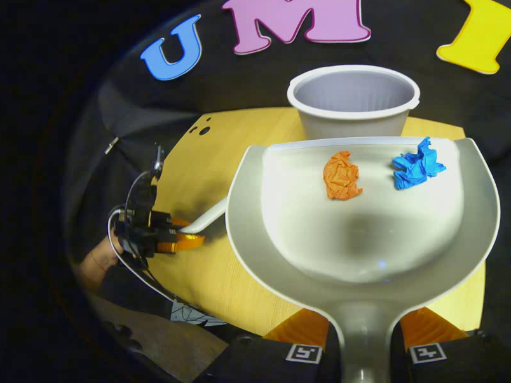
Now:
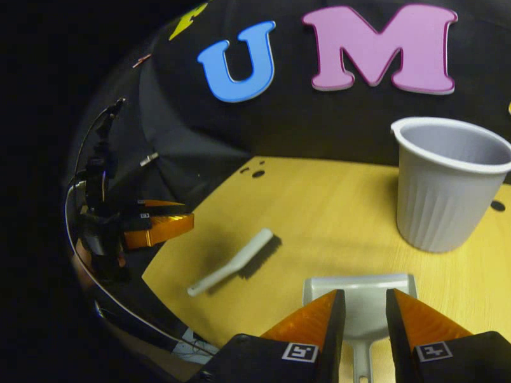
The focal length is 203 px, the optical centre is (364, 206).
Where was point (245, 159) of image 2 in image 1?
[193, 118]
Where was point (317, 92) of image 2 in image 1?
[240, 56]
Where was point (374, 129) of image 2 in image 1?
hidden
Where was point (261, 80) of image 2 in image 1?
[192, 58]
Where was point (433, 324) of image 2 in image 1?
on the gripper
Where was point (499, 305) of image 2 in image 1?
hidden
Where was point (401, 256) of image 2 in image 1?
hidden
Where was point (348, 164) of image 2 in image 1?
[282, 110]
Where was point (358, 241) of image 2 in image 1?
hidden
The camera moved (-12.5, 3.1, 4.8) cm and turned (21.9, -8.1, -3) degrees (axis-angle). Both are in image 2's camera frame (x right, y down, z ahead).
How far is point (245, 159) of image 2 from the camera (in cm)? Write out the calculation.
In image 1: (193, 118)
Lens distortion: too large to triangulate
Depth ≈ 73.8 cm
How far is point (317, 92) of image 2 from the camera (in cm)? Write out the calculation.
In image 1: (240, 56)
Lens distortion: too large to triangulate
Depth ≈ 45.6 cm
